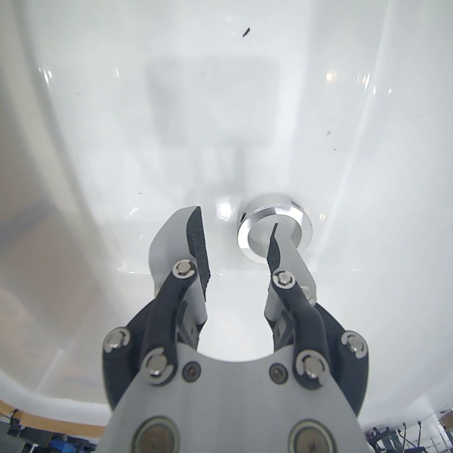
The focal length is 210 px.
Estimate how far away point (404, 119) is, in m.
0.11
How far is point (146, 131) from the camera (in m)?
0.11
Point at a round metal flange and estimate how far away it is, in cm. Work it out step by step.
Pixel: (269, 209)
Opposite edges: (237, 237), (307, 215)
Span in pixels = √((307 − 237)² + (237 − 215)²) = 73 px
True span ≈ 4.6 cm
Depth = focal length × true span / span in pixels = 210 × 4.6 / 73 = 13.2 cm
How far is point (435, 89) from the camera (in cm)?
10.3
